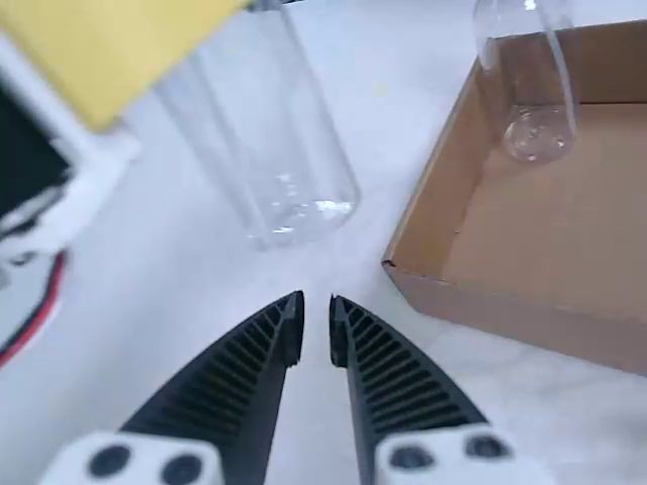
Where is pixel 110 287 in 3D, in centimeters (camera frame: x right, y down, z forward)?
(-18.8, 3.8, 39.0)

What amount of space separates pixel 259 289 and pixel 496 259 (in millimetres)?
159

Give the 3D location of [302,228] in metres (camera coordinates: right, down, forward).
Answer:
(-0.021, -0.010, 0.334)

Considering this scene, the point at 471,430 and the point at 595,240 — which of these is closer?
the point at 471,430

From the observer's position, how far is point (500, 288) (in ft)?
0.834

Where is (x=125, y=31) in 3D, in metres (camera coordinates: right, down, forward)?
(-0.034, -0.035, 0.077)

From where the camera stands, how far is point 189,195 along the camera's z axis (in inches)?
16.78

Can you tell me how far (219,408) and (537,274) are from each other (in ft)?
0.689

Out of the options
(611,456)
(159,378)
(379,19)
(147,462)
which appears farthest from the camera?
(379,19)

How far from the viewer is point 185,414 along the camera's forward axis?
0.087m

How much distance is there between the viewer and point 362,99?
16.31 inches

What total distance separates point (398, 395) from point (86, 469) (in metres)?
0.057

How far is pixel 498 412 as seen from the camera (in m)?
0.214

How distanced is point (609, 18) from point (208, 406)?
1.348 feet

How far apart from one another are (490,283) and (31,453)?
13.06 inches

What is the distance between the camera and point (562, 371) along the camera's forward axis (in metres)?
0.214

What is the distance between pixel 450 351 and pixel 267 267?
0.146 metres

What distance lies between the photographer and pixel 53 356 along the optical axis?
369mm

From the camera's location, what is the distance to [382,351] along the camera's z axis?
0.354ft

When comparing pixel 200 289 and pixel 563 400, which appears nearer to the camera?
pixel 563 400

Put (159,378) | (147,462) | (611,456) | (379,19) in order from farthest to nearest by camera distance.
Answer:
(379,19) > (159,378) > (611,456) > (147,462)

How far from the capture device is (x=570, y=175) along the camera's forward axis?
279 mm
